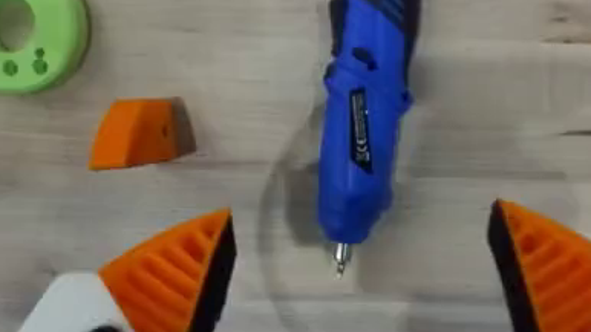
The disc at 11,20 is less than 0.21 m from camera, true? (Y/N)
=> N
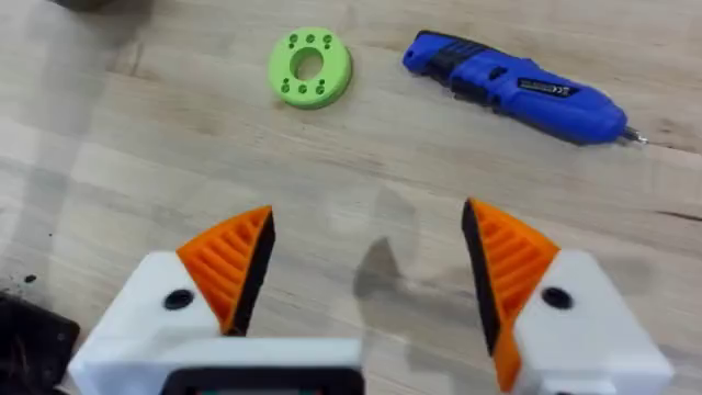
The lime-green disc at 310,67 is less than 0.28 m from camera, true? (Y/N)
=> N
